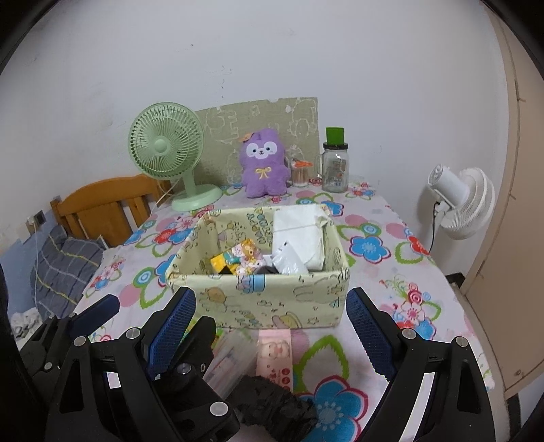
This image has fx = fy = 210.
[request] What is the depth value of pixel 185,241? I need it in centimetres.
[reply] Depth: 26.6cm.
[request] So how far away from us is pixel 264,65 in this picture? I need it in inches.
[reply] The camera is 20.2in from pixel 264,65.
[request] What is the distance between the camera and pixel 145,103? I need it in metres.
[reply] Close to 0.567m.
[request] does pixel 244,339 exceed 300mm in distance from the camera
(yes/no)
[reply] No.
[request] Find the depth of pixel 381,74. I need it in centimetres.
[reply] 48.6cm from the camera.
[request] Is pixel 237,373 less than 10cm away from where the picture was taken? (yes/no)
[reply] No.
